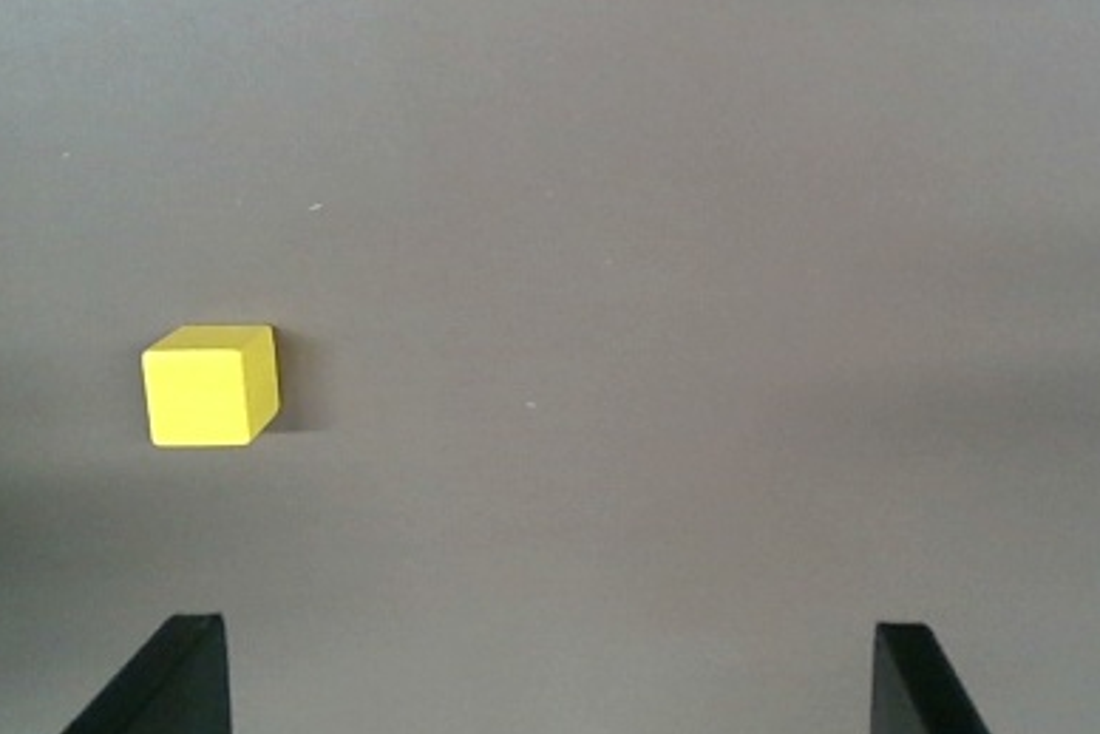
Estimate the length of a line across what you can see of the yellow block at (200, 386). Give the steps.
Real size ≈ 6.2 cm
Opposite edges: (146, 386), (276, 386)
Size in pixels = 276 − 146 = 130 px
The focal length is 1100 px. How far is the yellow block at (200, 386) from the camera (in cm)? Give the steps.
Distance from the camera = focal length × real size / size in pixels = 1100 × 6.2 / 130 = 52.5 cm
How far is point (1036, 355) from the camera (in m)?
0.577
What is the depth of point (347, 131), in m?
0.556
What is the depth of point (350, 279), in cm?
57.1
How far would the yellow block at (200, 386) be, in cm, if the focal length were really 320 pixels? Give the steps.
Distance from the camera = focal length × real size / size in pixels = 320 × 6.2 / 130 = 15.3 cm
